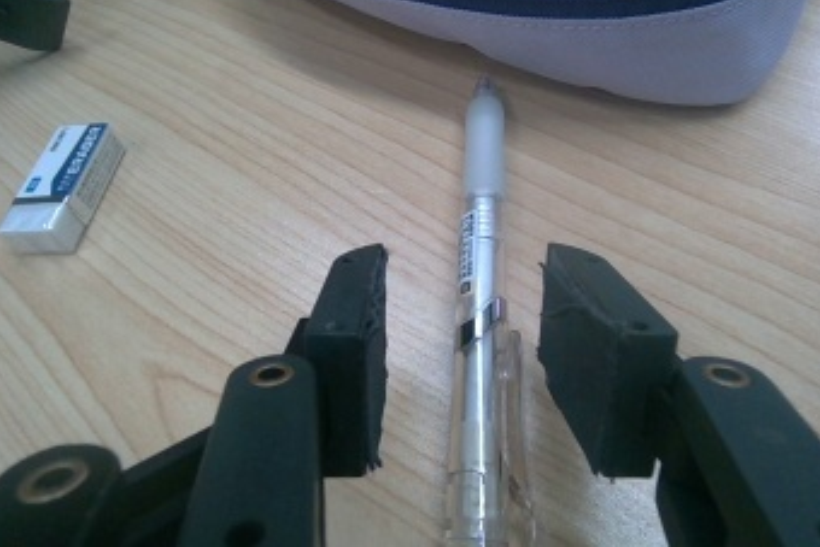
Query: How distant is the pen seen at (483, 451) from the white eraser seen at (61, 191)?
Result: The distance from the white eraser seen at (61, 191) to the pen seen at (483, 451) is 0.14 meters.
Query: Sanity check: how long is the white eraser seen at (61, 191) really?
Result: The span of the white eraser seen at (61, 191) along its longest direction is 0.04 meters.
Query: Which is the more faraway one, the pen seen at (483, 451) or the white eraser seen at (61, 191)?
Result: Comparing the white eraser seen at (61, 191) and the pen seen at (483, 451), the more distant object is the white eraser.
